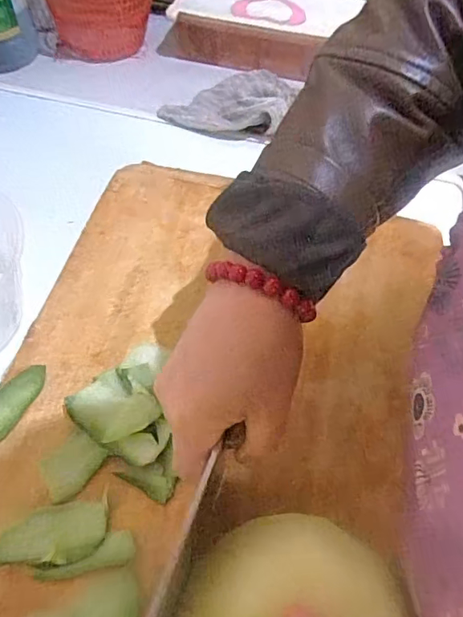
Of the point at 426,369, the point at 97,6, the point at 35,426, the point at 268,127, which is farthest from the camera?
the point at 97,6

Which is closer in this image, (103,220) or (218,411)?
(218,411)

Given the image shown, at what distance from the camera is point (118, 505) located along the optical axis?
321 millimetres

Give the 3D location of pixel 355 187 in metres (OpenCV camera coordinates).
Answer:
(0.063, -0.061, 0.256)

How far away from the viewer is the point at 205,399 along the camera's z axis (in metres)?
0.24

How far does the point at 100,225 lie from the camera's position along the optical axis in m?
0.47

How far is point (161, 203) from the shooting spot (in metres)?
0.49

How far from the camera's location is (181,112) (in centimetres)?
64.0

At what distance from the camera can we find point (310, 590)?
24.2 cm

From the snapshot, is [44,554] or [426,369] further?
[44,554]

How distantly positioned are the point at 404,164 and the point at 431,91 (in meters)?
0.04

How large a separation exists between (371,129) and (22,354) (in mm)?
297

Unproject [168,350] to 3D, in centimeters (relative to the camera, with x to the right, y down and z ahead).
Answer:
(-5.1, 3.4, 39.1)

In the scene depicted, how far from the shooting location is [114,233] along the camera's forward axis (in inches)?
18.34

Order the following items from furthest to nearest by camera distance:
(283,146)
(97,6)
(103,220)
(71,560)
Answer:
(97,6)
(103,220)
(71,560)
(283,146)

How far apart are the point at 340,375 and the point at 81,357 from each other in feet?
0.68

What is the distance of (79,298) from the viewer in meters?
0.42

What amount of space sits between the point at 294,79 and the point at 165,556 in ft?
2.24

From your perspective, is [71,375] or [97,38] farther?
[97,38]

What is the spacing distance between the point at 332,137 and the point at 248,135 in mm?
381

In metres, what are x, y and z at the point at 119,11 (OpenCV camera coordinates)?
(-0.161, -0.423, 0.727)

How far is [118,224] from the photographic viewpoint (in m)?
0.47

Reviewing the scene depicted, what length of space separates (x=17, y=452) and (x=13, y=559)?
0.07 meters
